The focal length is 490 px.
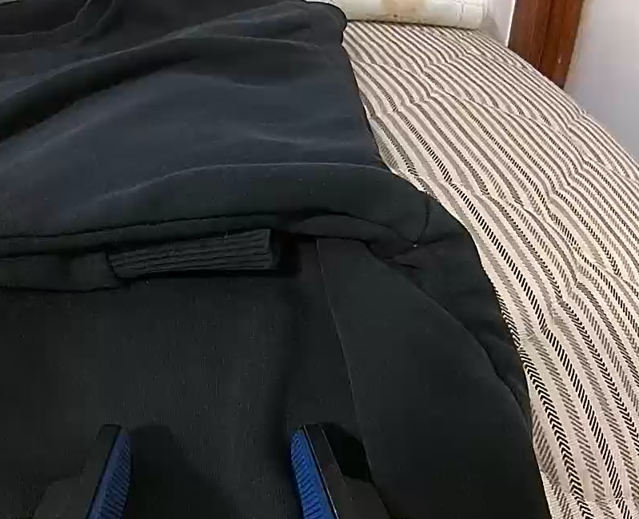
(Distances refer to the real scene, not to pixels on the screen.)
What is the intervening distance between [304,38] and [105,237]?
207 mm

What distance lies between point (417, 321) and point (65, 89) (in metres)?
0.189

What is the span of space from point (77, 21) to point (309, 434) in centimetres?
34.9

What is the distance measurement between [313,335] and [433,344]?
0.035 m

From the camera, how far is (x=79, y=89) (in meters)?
0.208

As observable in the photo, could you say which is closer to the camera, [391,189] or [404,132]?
[391,189]

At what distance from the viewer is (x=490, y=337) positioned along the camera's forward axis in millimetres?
145

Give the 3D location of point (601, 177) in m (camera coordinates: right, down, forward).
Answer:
(0.174, -0.052, 0.262)

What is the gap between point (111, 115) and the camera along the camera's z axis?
7.32 inches

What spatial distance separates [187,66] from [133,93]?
38mm

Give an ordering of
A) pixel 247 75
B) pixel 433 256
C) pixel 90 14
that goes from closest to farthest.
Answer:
pixel 433 256 < pixel 247 75 < pixel 90 14

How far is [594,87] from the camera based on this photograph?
1.464 feet

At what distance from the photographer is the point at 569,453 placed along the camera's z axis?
134 mm

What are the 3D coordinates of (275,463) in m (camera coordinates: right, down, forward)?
(-0.009, 0.050, 0.113)

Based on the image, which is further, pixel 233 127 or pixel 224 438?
pixel 233 127

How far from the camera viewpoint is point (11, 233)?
13.4 centimetres

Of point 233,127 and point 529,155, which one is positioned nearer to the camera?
point 233,127

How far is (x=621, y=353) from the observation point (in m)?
0.167

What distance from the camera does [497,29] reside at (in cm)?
49.7

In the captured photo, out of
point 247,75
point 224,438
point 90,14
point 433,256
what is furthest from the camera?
point 90,14

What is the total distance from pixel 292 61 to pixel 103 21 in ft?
0.563

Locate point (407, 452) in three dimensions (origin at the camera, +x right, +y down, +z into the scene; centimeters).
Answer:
(2.3, 4.5, 11.2)

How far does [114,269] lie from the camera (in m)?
0.145
